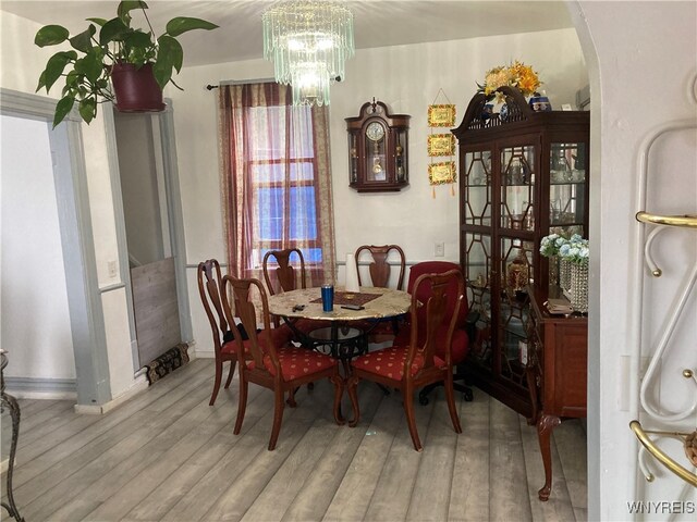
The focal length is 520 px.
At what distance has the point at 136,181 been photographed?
4527mm

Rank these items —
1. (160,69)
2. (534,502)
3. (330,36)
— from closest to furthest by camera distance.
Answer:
(160,69)
(534,502)
(330,36)

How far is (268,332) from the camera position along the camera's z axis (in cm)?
286

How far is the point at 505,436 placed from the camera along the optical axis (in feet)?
9.83

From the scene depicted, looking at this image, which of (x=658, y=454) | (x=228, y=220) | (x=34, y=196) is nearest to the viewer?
(x=658, y=454)

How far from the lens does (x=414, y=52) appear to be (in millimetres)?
3961

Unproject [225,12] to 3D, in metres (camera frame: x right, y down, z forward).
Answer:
(-0.73, -1.48, 3.09)

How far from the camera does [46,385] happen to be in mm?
3809

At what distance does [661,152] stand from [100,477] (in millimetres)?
2866

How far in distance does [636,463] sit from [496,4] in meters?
2.80

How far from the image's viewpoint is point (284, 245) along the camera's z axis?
4.29 metres

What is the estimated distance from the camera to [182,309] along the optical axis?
462 centimetres

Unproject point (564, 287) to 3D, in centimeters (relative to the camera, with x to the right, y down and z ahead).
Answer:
(108, 13, 260)

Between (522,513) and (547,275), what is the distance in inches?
52.1

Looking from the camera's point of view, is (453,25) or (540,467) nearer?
(540,467)

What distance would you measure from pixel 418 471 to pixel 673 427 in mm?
1706

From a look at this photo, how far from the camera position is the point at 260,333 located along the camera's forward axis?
127 inches

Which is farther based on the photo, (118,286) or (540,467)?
(118,286)

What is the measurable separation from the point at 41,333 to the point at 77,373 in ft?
1.74

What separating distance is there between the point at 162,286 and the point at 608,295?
3.89 metres

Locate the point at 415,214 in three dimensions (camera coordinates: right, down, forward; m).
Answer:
(0.53, -0.37, 4.11)

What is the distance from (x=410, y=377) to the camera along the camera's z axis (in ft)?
9.41

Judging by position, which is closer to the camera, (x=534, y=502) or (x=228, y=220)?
(x=534, y=502)
